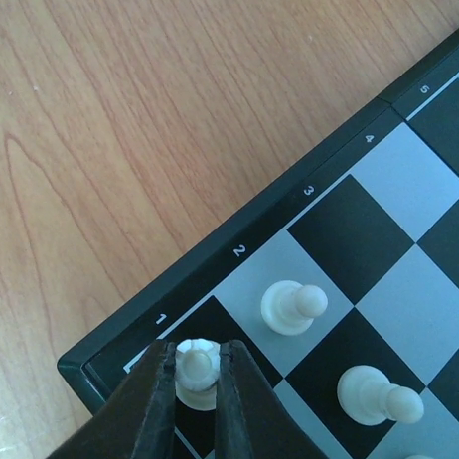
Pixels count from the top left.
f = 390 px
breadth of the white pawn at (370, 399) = 2.1cm
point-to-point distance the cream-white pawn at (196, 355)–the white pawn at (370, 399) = 5.1cm
